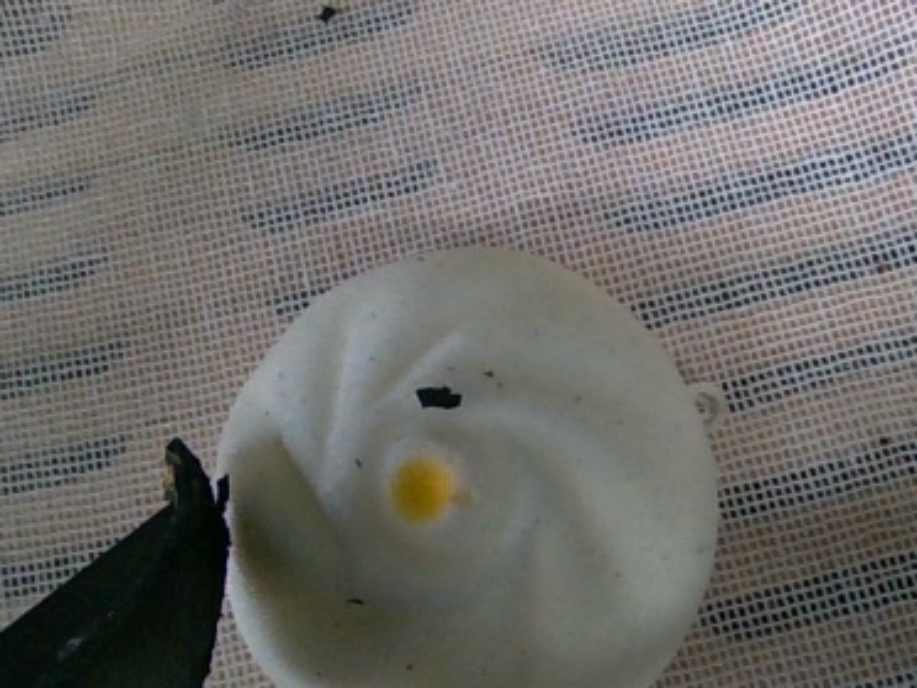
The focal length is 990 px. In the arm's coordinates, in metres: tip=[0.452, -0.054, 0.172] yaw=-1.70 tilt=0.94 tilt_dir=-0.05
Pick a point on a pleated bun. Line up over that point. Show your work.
Pleated bun: at (459, 496)
Spot straight below the gripper: (620, 522)
Error right in the image ≈ -0.015 m
Error up in the image ≈ -0.001 m
Image right, in the arm's axes = (cos(yaw), sin(yaw)) = (cos(-1.70), sin(-1.70)) = (-0.129, -0.992)
Image up, in the arm's axes = (-sin(yaw), cos(yaw)) = (0.992, -0.129)
Move = error right · image right + error up · image up = -0.015 · (-0.129, -0.992) + (-0.001) · (0.992, -0.129) = (0.001, 0.015) m
Goal = tip + move = (0.452, -0.054) + (0.001, 0.015) = (0.453, -0.039) m
Distance to move = √(0.001² + 0.015²) = 0.015 m
Lined up already (within 0.02 m)? 0.015 < 0.02, so yes
